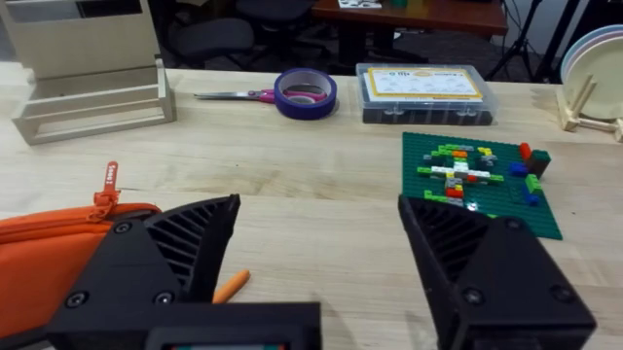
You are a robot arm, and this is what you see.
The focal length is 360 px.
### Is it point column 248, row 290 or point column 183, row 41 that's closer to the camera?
Point column 248, row 290.

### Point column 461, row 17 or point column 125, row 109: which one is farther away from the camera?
Point column 461, row 17.

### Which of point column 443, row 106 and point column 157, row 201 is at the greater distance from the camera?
Point column 443, row 106.

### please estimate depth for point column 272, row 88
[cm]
57.4cm.

